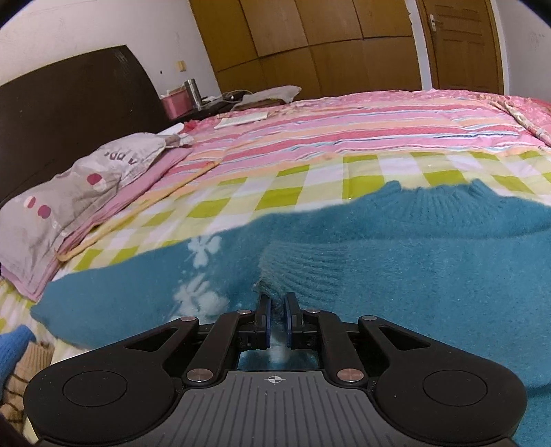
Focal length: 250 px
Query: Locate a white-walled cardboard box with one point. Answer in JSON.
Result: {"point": null}
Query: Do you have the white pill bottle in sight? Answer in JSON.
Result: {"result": false}
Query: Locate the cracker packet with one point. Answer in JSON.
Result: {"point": null}
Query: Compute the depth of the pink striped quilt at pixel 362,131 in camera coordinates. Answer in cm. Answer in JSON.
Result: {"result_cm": 49.4}
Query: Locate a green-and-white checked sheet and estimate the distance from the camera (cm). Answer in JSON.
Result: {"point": [310, 193], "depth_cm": 32.8}
